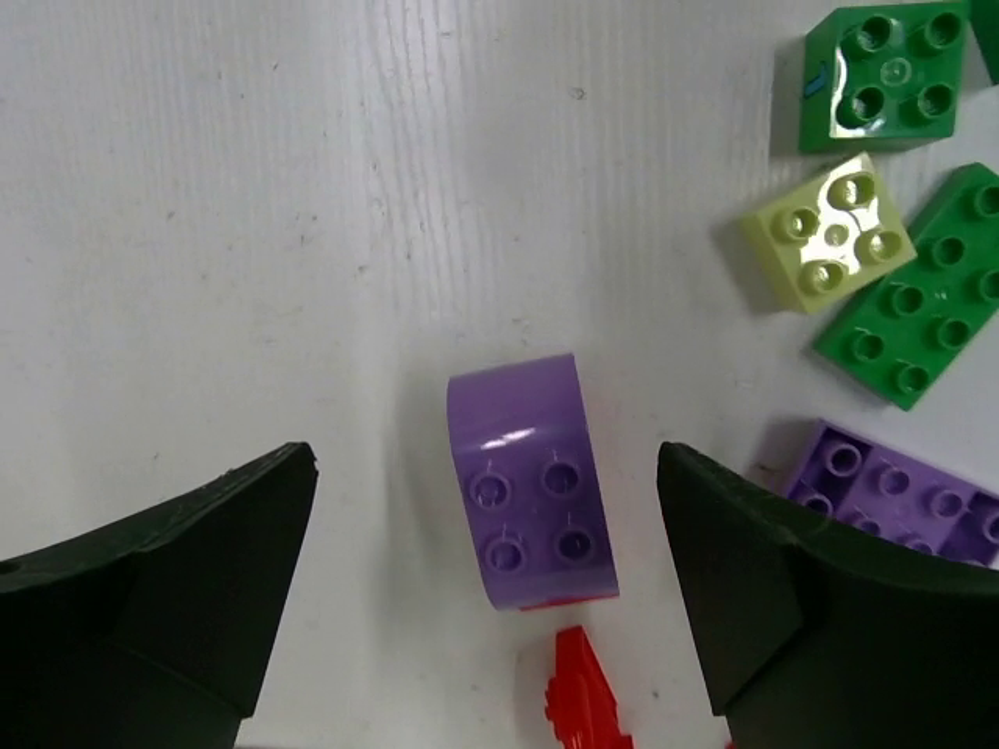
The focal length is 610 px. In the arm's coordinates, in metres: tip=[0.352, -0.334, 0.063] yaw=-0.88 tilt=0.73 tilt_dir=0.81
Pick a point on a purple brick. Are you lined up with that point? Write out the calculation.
Purple brick: pixel (528, 484)
Where the gripper would land if it went straight down: (480, 449)
Error right in the image ≈ 0.012 m
Error up in the image ≈ -0.005 m
Image right, in the arm's axes = (cos(yaw), sin(yaw)) = (cos(-0.88), sin(-0.88)) = (0.637, -0.771)
Image up, in the arm's axes = (-sin(yaw), cos(yaw)) = (0.771, 0.637)
Move = error right × image right + error up × image up = 0.012 × (0.637, -0.771) + (-0.005) × (0.771, 0.637) = (0.004, -0.012) m
Goal = tip + move = (0.352, -0.334) + (0.004, -0.012) = (0.356, -0.346) m
Distance to move = √(0.004² + (-0.012)²) = 0.013 m
Lined up (within 0.02 m)? 0.013 < 0.02, so yes
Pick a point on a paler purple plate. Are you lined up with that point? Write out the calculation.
Paler purple plate: pixel (890, 492)
Where the gripper would land if it went straight down: (480, 449)
Error right in the image ≈ 0.110 m
Error up in the image ≈ -0.019 m
Image right, in the arm's axes = (cos(yaw), sin(yaw)) = (cos(-0.88), sin(-0.88)) = (0.637, -0.771)
Image up, in the arm's axes = (-sin(yaw), cos(yaw)) = (0.771, 0.637)
Move = error right × image right + error up × image up = 0.110 × (0.637, -0.771) + (-0.019) × (0.771, 0.637) = (0.055, -0.097) m
Goal = tip + move = (0.352, -0.334) + (0.055, -0.097) = (0.407, -0.431) m
Distance to move = √(0.055² + (-0.097)²) = 0.112 m
Lined up (within 0.02 m)? 0.112 ≥ 0.02, so no
